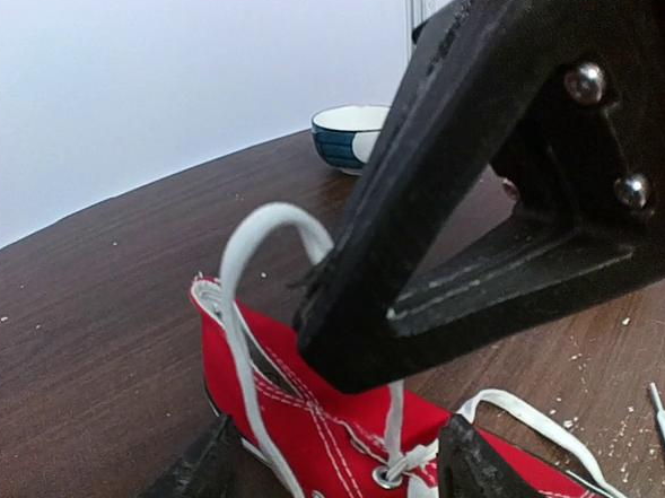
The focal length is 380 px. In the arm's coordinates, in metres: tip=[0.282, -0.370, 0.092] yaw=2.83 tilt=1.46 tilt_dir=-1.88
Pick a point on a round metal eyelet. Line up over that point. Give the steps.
Round metal eyelet: at (379, 472)
Spot straight below the gripper: (340, 435)
Error right in the image: about 0.011 m
Error up in the image: about -0.002 m
Image right, in the arm's axes = (cos(yaw), sin(yaw)) = (cos(2.83), sin(2.83)) = (-0.952, 0.307)
Image up, in the arm's axes = (-sin(yaw), cos(yaw)) = (-0.307, -0.952)
Move = error right * image right + error up * image up = 0.011 * (-0.952, 0.307) + (-0.002) * (-0.307, -0.952) = (-0.010, 0.005) m
New position = tip + move = (0.282, -0.370) + (-0.010, 0.005) = (0.272, -0.365) m
Distance to move = sqrt((-0.010)^2 + 0.005^2) = 0.011 m
Lined up before moving (within 0.02 m)? 0.011 < 0.02, so yes
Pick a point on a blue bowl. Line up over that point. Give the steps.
Blue bowl: at (344, 131)
Spot straight below the gripper: (340, 435)
Error right in the image: about 0.004 m
Error up in the image: about 0.331 m
Image right, in the arm's axes = (cos(yaw), sin(yaw)) = (cos(2.83), sin(2.83)) = (-0.952, 0.307)
Image up, in the arm's axes = (-sin(yaw), cos(yaw)) = (-0.307, -0.952)
Move = error right * image right + error up * image up = 0.004 * (-0.952, 0.307) + 0.331 * (-0.307, -0.952) = (-0.105, -0.314) m
New position = tip + move = (0.282, -0.370) + (-0.105, -0.314) = (0.177, -0.684) m
Distance to move = sqrt((-0.105)^2 + (-0.314)^2) = 0.331 m
Lined up before moving (within 0.02 m)? 0.331 >= 0.02, so no
